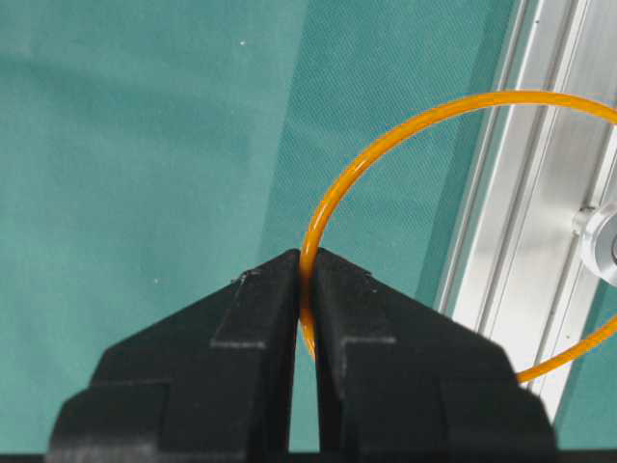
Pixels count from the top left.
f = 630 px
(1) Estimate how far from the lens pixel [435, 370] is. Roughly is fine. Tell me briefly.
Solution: Depth: 3 inches.
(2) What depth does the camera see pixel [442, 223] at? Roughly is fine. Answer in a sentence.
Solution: I'd estimate 11 inches.
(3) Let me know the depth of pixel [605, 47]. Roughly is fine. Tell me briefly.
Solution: Roughly 9 inches from the viewpoint.
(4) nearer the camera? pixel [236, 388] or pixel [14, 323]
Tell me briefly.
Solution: Looks like pixel [236, 388].
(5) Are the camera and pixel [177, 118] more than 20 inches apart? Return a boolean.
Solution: false
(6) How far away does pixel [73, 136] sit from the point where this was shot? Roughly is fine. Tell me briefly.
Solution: Around 11 inches.
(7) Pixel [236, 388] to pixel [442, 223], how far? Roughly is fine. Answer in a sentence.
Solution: My estimate is 9 inches.
